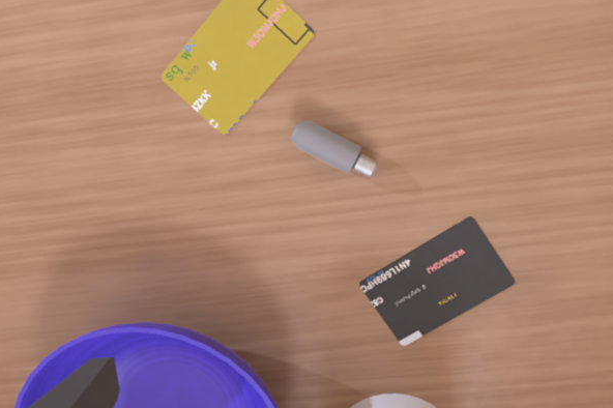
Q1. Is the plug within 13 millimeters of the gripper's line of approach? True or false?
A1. False

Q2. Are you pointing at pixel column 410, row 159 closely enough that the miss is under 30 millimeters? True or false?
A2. False

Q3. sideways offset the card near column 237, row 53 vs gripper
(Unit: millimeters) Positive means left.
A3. +74

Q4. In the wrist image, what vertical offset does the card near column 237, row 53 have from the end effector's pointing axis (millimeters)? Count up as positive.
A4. +36

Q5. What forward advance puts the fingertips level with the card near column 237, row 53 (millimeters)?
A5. 250

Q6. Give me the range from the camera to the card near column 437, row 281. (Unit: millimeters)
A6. 361

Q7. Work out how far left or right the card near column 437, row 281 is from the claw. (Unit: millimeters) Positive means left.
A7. -50

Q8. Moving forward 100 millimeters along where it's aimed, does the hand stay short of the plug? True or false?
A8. True

